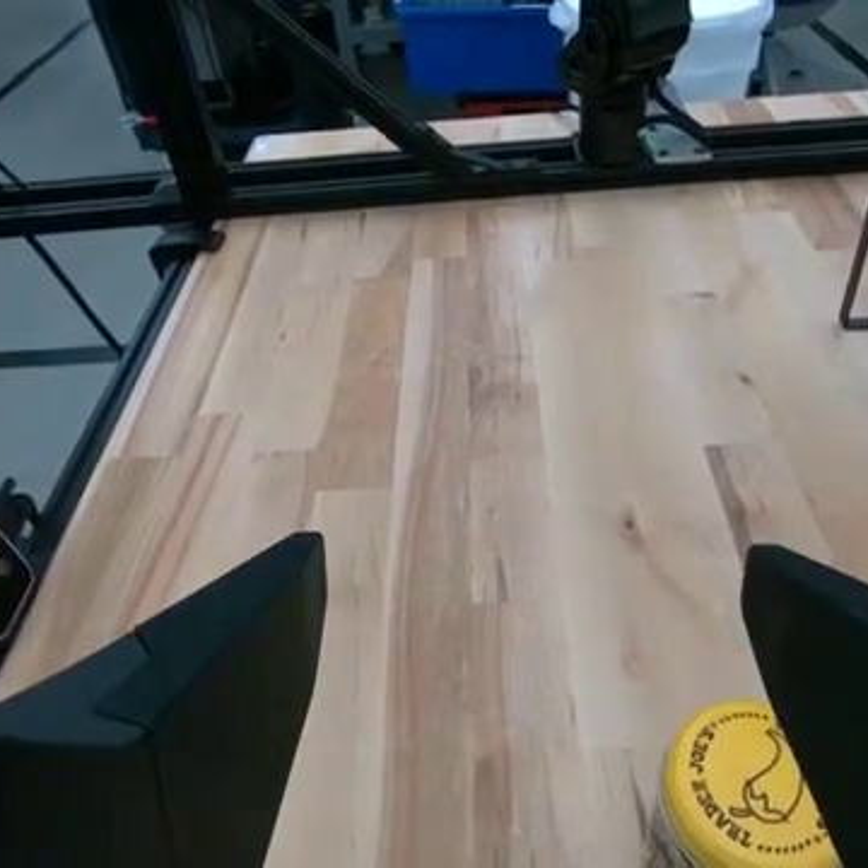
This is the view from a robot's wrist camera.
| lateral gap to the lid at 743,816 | 6.0 centimetres right |
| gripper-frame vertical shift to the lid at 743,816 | 10.2 centimetres down |
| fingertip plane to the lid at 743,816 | 5.4 centimetres |
